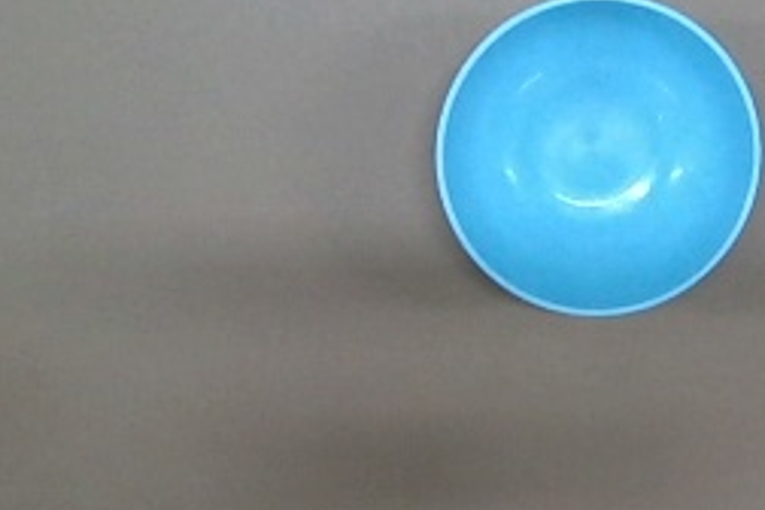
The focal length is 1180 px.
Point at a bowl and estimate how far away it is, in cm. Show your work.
Location: (596, 125)
Endpoints: (438, 154), (760, 154)
Apparent size = 760 − 438 = 322 px
Actual size ≈ 13.4 cm
Depth = focal length × actual size / apparent size = 1180 × 13.4 / 322 = 49.1 cm
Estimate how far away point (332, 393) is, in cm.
56.1
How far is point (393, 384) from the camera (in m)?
0.562
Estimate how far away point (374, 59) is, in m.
0.528
